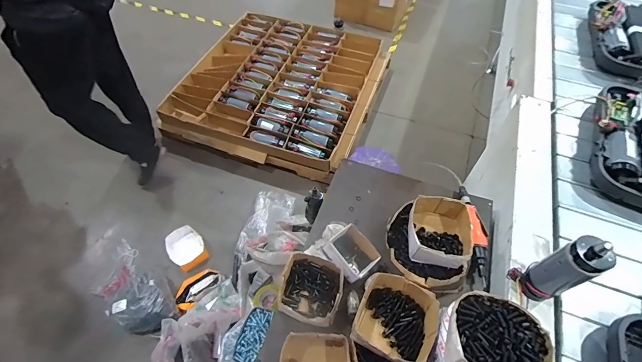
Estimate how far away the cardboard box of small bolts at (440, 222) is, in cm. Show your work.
Edge pixels: (441, 196), (441, 266)
Physical span ~ 17.5 cm
Apparent span = 266 - 196 = 70 px
Focal length ~ 330 px
Depth = focal length * physical span / apparent span = 330 * 17.5 / 70 = 82.5 cm
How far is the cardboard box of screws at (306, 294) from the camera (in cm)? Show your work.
Edge pixels: (319, 257), (299, 321)
Physical span ~ 16.4 cm
Apparent span = sqrt((319 - 299)**2 + (321 - 257)**2) = 67 px
Depth = focal length * physical span / apparent span = 330 * 16.4 / 67 = 80.8 cm
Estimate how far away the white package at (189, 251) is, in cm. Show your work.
Edge pixels: (174, 229), (196, 265)
Physical span ~ 19.5 cm
Apparent span = sqrt((196 - 174)**2 + (265 - 229)**2) = 42 px
Depth = focal length * physical span / apparent span = 330 * 19.5 / 42 = 153.2 cm
